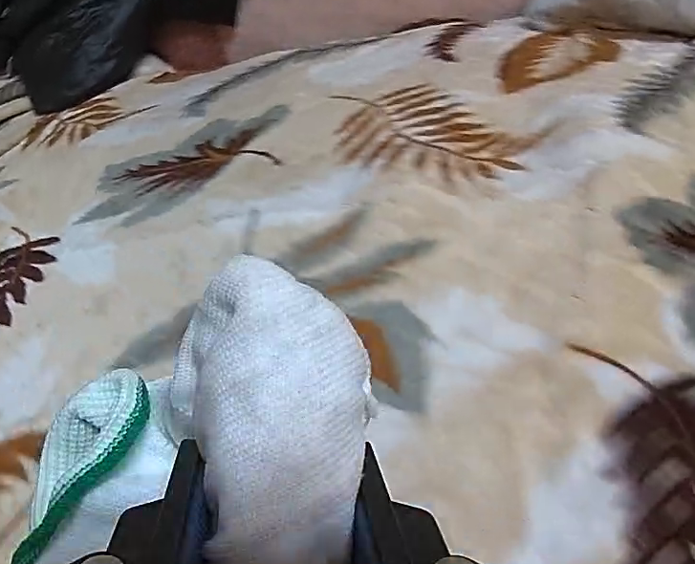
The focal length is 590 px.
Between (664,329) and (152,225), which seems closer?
(664,329)

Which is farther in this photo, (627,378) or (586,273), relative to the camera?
(586,273)

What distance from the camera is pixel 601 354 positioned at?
0.758 feet

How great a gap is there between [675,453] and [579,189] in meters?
0.166

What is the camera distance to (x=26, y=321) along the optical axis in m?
0.307

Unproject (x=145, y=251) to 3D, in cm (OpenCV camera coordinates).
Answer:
(-12.0, -1.9, 33.8)

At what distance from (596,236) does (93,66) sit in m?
0.513

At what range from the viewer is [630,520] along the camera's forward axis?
0.567 feet

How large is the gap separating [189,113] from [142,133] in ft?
0.150

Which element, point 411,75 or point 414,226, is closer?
point 414,226

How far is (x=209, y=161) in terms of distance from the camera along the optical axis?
1.364 feet

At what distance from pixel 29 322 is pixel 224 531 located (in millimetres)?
269

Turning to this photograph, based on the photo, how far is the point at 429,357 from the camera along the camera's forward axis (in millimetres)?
249

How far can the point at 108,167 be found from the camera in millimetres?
444

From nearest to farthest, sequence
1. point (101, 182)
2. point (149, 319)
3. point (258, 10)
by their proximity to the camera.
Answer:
point (149, 319) → point (101, 182) → point (258, 10)

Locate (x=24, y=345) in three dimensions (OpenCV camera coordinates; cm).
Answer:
(-18.0, 3.5, 29.2)

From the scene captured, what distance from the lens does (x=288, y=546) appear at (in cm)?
9.3

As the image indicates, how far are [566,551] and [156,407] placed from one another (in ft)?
0.453

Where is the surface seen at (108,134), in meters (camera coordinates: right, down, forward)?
(-0.214, -0.137, 0.492)

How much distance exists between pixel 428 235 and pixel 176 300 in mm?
138

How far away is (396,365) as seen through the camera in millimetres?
248

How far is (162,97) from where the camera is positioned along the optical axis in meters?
0.550

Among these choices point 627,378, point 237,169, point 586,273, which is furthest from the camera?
point 237,169
